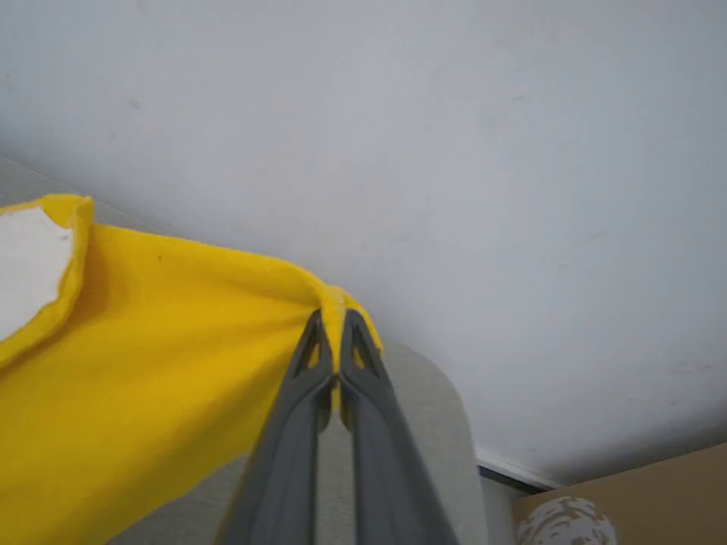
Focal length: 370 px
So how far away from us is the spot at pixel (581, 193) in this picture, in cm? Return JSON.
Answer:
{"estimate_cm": 35.4}
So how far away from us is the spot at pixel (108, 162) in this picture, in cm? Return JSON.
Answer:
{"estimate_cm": 38.2}
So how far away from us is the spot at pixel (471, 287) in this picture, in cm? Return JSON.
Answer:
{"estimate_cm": 44.7}
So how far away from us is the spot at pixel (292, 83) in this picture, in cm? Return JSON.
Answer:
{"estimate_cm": 31.2}
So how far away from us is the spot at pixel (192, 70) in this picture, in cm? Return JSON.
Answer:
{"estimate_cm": 31.2}
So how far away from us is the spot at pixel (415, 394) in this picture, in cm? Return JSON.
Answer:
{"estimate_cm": 38.7}
